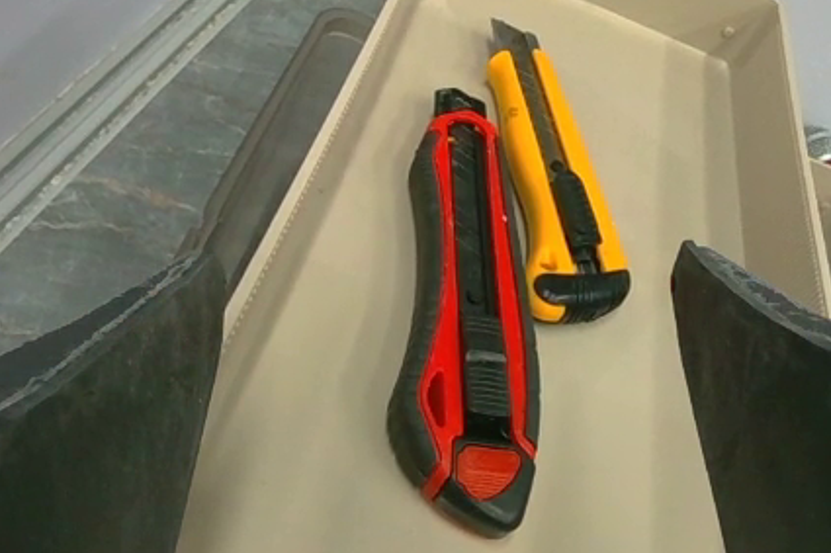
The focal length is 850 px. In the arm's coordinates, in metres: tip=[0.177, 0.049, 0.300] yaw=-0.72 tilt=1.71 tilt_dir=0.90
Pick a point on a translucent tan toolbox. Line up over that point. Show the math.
Translucent tan toolbox: at (317, 548)
Going straight down, the gripper lands at: (329, 495)
Gap right in the picture ≈ -0.002 m
Gap up in the picture ≈ -0.013 m
Picture right, in the arm's axes = (cos(yaw), sin(yaw)) = (cos(-0.72), sin(-0.72)) = (0.752, -0.659)
Picture up, in the arm's axes = (-sin(yaw), cos(yaw)) = (0.659, 0.752)
Move = gap right * picture right + gap up * picture up = -0.002 * (0.752, -0.659) + (-0.013) * (0.659, 0.752) = (-0.010, -0.008) m
Target = tip + move = (0.177, 0.049) + (-0.010, -0.008) = (0.167, 0.041) m
Distance to move = sqrt((-0.010)^2 + (-0.008)^2) = 0.013 m
Already lined up (within 0.02 m)? 0.013 < 0.02, so yes
